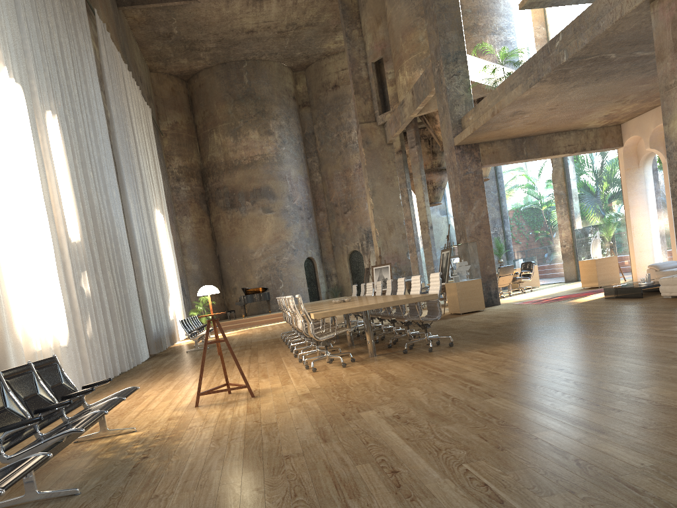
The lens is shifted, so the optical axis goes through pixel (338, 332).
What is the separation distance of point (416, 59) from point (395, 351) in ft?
39.8

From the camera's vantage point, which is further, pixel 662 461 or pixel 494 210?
pixel 494 210

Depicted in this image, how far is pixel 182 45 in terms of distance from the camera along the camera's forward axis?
76.8 feet

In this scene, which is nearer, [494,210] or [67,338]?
[67,338]

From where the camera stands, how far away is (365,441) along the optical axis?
3.87 m

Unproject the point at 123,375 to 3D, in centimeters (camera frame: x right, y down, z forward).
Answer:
(-414, 83, 1122)

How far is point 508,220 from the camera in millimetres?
31916

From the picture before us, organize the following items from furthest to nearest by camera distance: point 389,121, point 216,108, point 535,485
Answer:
point 216,108
point 389,121
point 535,485

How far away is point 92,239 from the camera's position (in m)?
10.2

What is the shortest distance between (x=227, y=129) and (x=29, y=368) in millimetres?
23405

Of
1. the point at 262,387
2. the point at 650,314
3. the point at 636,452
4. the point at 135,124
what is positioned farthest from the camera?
the point at 135,124

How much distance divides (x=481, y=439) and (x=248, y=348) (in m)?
9.72

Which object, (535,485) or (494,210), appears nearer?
(535,485)

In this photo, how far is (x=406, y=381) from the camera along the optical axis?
5.84m

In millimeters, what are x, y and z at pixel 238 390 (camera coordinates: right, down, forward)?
(-1205, 697, 6992)

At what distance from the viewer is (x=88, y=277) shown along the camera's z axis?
968 cm

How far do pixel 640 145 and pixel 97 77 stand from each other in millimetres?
12921

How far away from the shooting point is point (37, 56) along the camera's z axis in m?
8.96

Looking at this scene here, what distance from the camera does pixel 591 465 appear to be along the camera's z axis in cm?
281

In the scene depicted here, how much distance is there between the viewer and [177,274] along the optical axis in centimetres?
2139

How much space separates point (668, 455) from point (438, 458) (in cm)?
114

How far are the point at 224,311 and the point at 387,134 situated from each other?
11992 millimetres

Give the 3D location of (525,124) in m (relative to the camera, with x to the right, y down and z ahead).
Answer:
(4.03, -4.48, 12.52)
